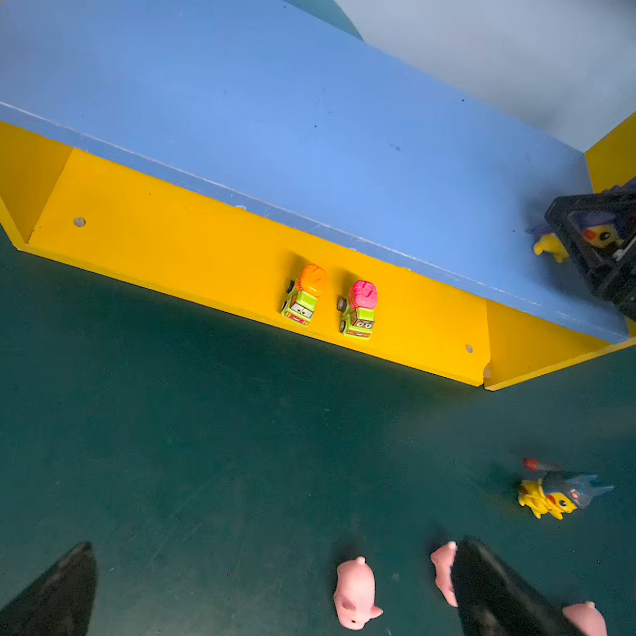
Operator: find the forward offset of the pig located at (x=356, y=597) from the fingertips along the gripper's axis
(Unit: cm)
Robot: 10.2
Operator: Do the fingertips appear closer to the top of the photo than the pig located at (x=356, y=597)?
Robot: yes
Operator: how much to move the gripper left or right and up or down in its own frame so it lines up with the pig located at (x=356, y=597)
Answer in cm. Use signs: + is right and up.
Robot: 6.3, -19.8
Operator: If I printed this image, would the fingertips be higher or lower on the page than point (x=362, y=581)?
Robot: higher
